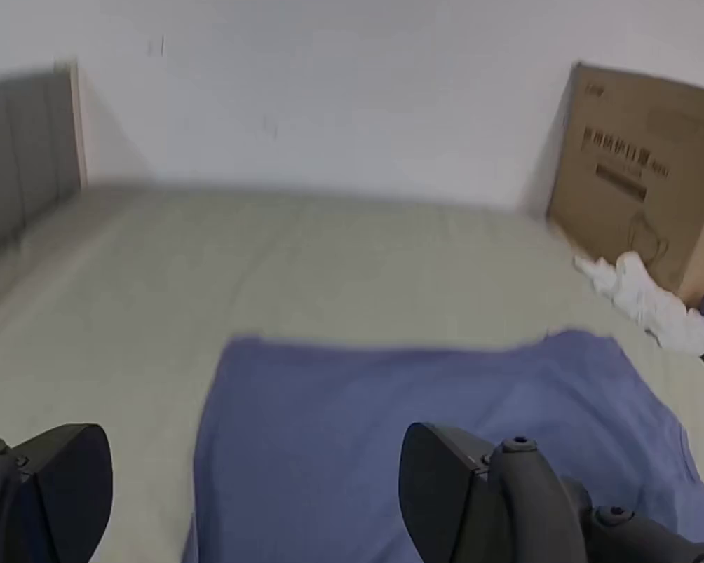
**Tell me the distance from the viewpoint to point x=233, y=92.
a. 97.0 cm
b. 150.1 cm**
a

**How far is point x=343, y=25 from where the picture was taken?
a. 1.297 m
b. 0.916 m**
b

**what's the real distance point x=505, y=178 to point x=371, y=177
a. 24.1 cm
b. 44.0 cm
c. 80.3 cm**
b

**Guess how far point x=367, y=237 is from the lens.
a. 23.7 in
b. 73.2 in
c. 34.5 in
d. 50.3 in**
c

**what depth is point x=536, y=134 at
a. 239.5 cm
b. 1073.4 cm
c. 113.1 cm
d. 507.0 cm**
c

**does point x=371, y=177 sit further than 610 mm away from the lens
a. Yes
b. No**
a

